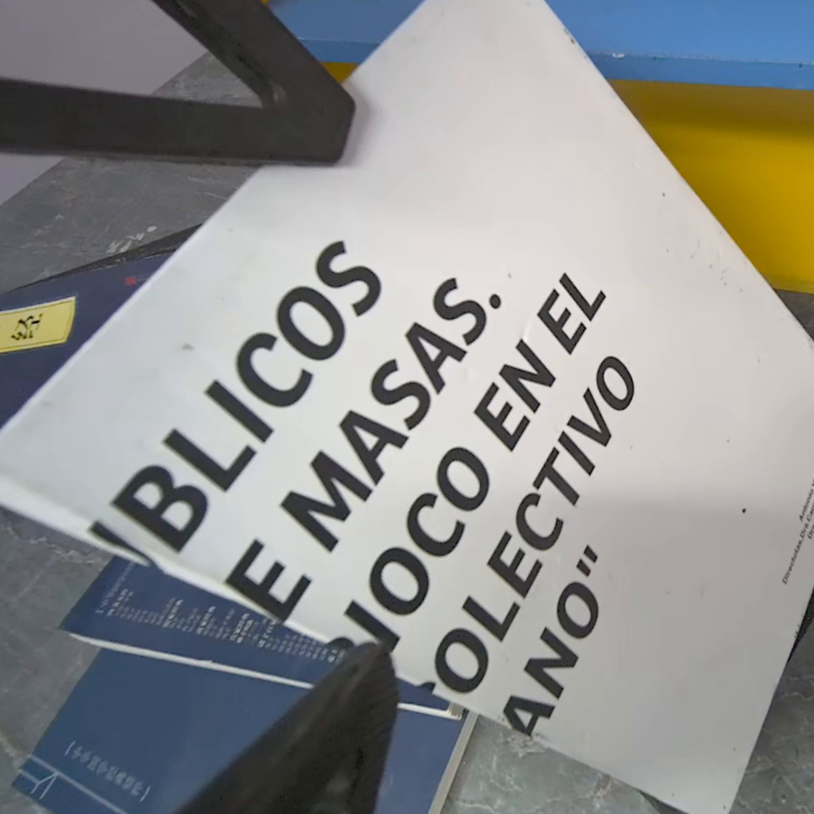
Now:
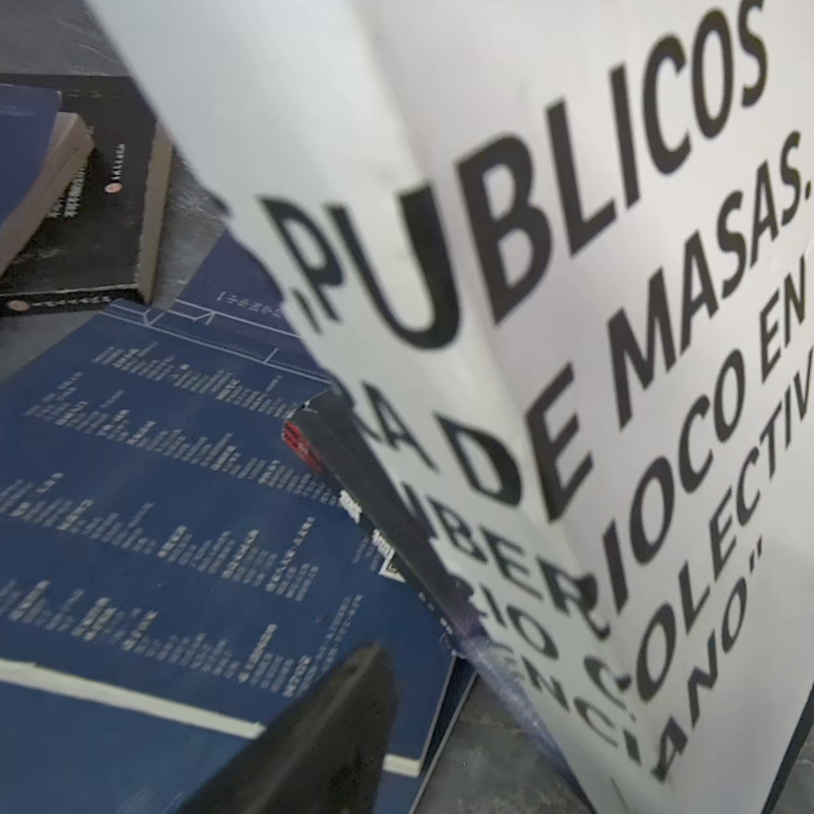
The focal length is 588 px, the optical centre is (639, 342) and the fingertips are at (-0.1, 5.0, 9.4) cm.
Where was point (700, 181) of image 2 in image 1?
[335, 384]
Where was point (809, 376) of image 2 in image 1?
[597, 410]
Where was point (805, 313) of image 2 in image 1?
[555, 374]
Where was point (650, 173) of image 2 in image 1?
[276, 412]
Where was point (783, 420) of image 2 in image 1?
[568, 458]
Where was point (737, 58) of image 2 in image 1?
[334, 296]
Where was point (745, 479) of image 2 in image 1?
[528, 519]
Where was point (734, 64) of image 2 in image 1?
[332, 302]
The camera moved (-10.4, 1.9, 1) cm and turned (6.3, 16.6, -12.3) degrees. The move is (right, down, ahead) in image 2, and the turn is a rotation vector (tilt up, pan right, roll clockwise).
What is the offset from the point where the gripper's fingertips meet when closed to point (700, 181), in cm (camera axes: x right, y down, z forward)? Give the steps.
Same point in image 1: (335, 384)
Lens distortion: small
Without the rotation = (335, 384) rotated by (-6.3, -16.6, 12.3) degrees = (59, 364)
Parallax in x = 59 - 700 = -641 px
Pixels from centre = 59 - 639 = -580 px
Depth = (focal length * move right - pixels from centre * move ahead) / parallax = (588 * (-10.4) - (-580) * 1) / (-641) = (-6115.2 - (-580)) / (-641) = -5535.2 / (-641) = 8.6 cm
Right of the camera ≈ 0.9 cm
Down from the camera ≈ -2.2 cm
From the fingertips = (right, down, depth) - fingertips = (0.9, -2.2, 8.6) - (-0.1, 5.0, 9.4) = (1.0, -7.2, -0.8) cm
Is that point where the fingertips would close? no
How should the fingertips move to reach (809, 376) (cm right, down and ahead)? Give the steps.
Same point in image 1: (597, 410)
Lens distortion: small
Without the rotation = (597, 410) rotated by (-6.3, -16.6, 12.3) degrees = (393, 453)
Parallax in x = 393 - 809 = -416 px
Pixels from centre = 393 - 639 = -246 px
Depth = (focal length * move right - pixels from centre * move ahead) / parallax = (588 * (-10.4) - (-246) * 1) / (-416) = (-6115.2 - (-246)) / (-416) = -5869.2 / (-416) = 14.1 cm
Right of the camera = (x - centre x) * depth / focal length = (809 - 639) * 14.1 / 588 = 4.1 cm
Down from the camera = (y - centre y) * depth / focal length = (376 - 342) * 14.1 / 588 = 0.8 cm
From the fingertips = (right, down, depth) - fingertips = (4.1, 0.8, 14.1) - (-0.1, 5.0, 9.4) = (4.2, -4.2, 4.7) cm
Is that point where the fingertips would close? no
